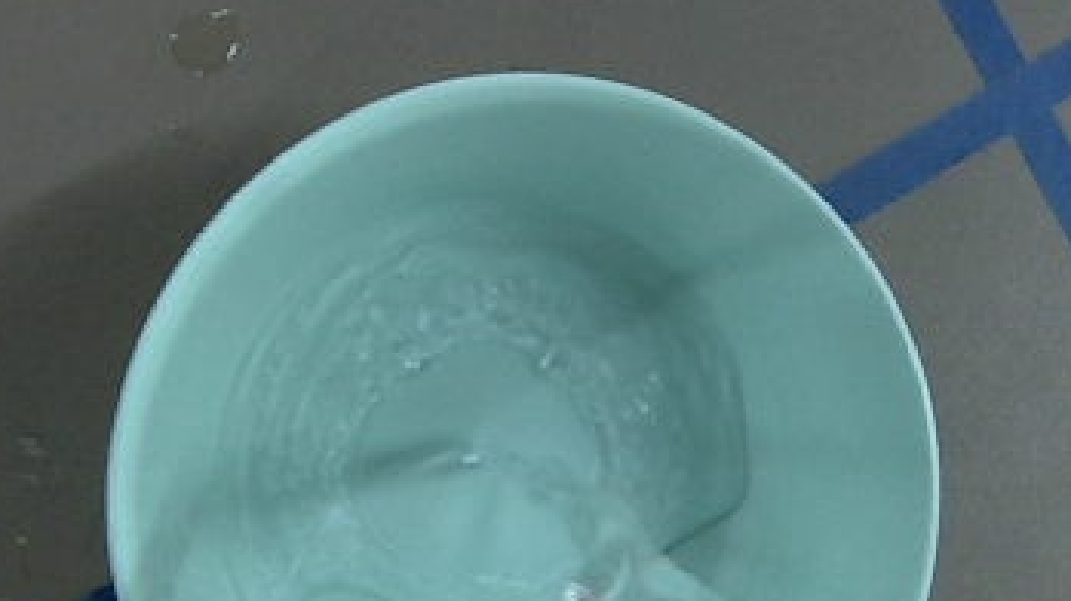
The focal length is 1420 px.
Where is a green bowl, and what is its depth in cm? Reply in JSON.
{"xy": [523, 357], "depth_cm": 23.9}
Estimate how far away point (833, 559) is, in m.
0.226
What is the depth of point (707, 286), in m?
0.231
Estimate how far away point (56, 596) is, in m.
0.227
